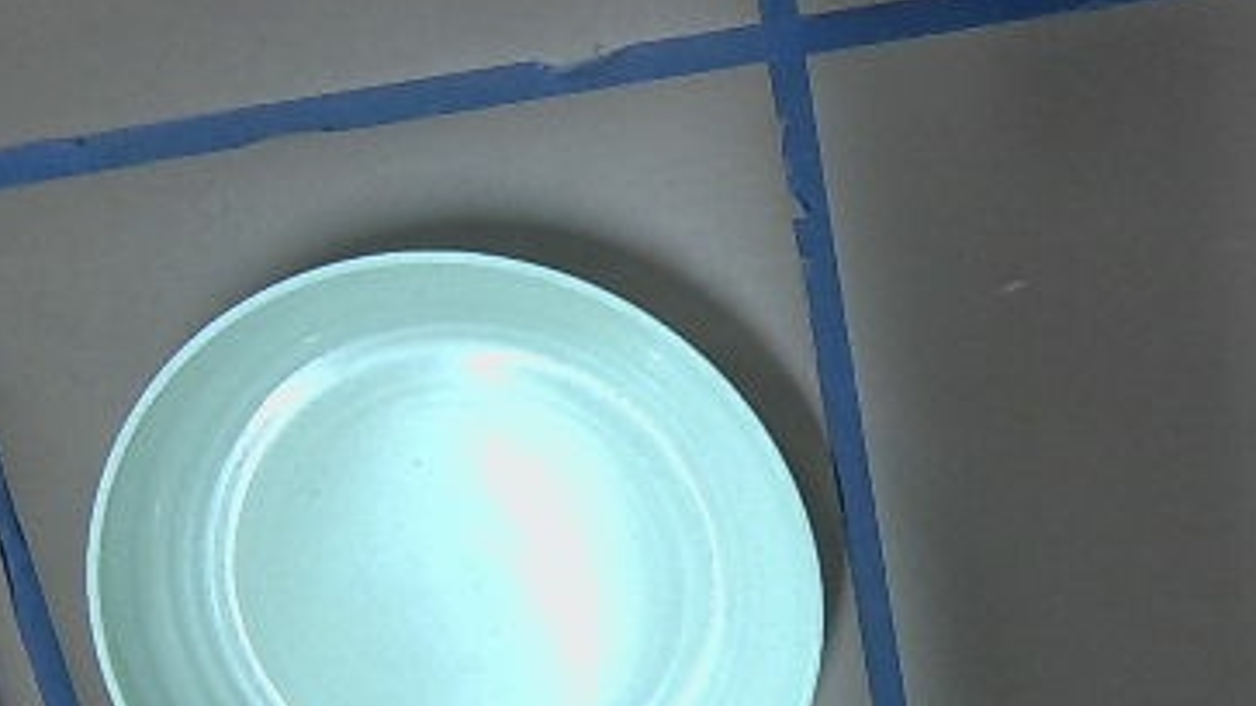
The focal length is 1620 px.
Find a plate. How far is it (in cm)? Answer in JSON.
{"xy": [448, 534], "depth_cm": 44.9}
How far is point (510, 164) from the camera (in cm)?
42.7
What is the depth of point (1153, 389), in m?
0.443
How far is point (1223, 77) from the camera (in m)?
0.419
